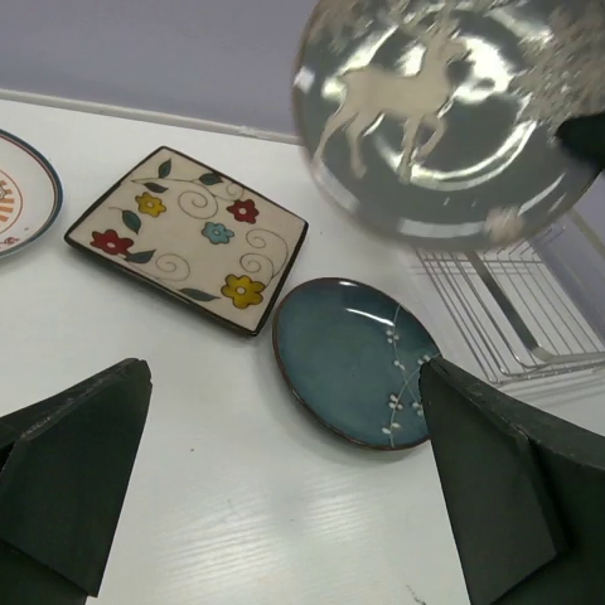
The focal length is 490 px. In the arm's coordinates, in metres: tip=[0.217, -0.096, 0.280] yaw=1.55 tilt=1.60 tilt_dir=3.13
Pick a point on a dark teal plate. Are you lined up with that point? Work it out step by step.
Dark teal plate: pixel (352, 349)
Spot straight below the gripper: (144, 573)
Error right in the picture ≈ 0.176 m
Error up in the picture ≈ 0.237 m
Picture right, in the arm's axes = (cos(yaw), sin(yaw)) = (cos(1.55), sin(1.55)) = (0.021, 1.000)
Picture up, in the arm's axes = (-sin(yaw), cos(yaw)) = (-1.000, 0.021)
Move = error right × picture right + error up × picture up = 0.176 × (0.021, 1.000) + 0.237 × (-1.000, 0.021) = (-0.233, 0.181) m
New position = tip + move = (0.217, -0.096) + (-0.233, 0.181) = (-0.016, 0.085) m
Distance to move = √((-0.233)² + 0.181²) = 0.295 m
Lined up (within 0.02 m)? 0.295 ≥ 0.02, so no
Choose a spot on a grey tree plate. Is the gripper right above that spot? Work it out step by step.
Grey tree plate: pixel (432, 106)
Spot straight below the gripper: (144, 573)
Error right in the picture ≈ 0.093 m
Error up in the picture ≈ 0.216 m
Picture right, in the arm's axes = (cos(yaw), sin(yaw)) = (cos(1.55), sin(1.55)) = (0.021, 1.000)
Picture up, in the arm's axes = (-sin(yaw), cos(yaw)) = (-1.000, 0.021)
Move = error right × picture right + error up × picture up = 0.093 × (0.021, 1.000) + 0.216 × (-1.000, 0.021) = (-0.214, 0.098) m
New position = tip + move = (0.217, -0.096) + (-0.214, 0.098) = (0.003, 0.002) m
Distance to move = √((-0.214)² + 0.098²) = 0.235 m
Lined up (within 0.02 m)? 0.235 ≥ 0.02, so no
